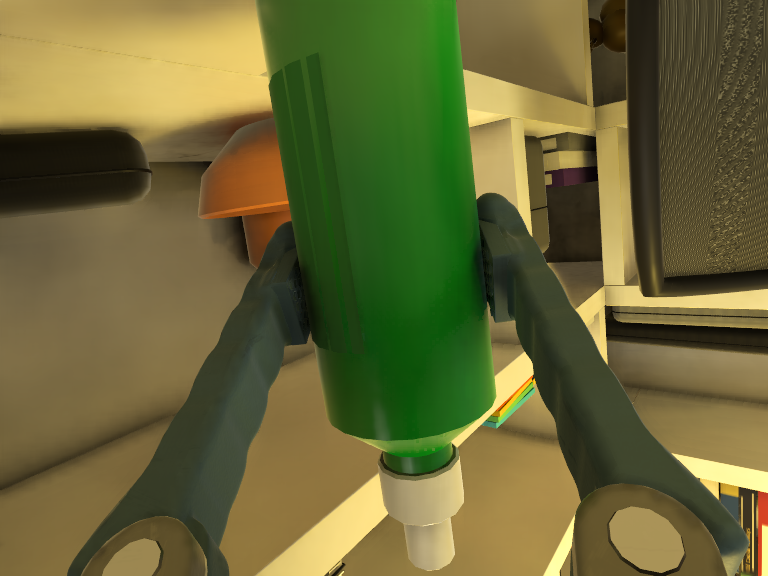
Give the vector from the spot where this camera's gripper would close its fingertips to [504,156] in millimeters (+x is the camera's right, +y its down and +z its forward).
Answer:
(143, -146, 384)

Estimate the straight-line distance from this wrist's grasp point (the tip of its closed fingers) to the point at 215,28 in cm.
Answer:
12.5

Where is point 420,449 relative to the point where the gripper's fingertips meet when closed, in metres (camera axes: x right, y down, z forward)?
(0.008, 0.068, -0.026)

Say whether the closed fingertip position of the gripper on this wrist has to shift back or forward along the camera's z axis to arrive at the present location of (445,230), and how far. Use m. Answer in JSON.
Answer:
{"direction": "back", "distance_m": 0.044}

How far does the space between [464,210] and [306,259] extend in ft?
0.166

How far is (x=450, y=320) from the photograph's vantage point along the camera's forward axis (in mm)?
135

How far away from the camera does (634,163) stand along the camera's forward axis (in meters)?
0.466

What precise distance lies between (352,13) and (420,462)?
0.455 ft

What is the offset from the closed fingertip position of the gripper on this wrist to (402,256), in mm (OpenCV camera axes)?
(1, 6, -47)

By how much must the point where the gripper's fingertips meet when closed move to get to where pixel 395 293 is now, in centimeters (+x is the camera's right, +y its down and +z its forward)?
(-0.1, 1.7, -4.6)

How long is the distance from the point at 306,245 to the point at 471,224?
51 mm

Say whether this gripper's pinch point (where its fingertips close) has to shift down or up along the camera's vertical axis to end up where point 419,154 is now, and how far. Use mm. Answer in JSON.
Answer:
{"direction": "up", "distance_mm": 22}

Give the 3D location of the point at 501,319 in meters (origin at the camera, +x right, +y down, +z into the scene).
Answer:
(0.038, 0.010, 0.147)

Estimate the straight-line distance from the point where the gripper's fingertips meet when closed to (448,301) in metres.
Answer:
0.048

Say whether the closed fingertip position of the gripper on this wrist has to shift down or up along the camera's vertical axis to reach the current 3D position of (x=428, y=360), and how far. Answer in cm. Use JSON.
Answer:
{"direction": "down", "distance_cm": 3.6}

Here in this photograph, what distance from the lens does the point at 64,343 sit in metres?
0.448

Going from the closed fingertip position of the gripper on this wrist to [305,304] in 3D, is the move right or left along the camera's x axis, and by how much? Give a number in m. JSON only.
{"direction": "left", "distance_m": 0.031}

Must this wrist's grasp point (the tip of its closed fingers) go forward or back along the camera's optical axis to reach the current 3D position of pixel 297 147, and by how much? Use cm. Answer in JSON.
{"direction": "back", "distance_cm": 4.4}

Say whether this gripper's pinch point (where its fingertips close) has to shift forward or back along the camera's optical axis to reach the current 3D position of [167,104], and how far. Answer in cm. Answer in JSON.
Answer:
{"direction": "forward", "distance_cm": 12.4}

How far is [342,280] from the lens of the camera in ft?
0.438
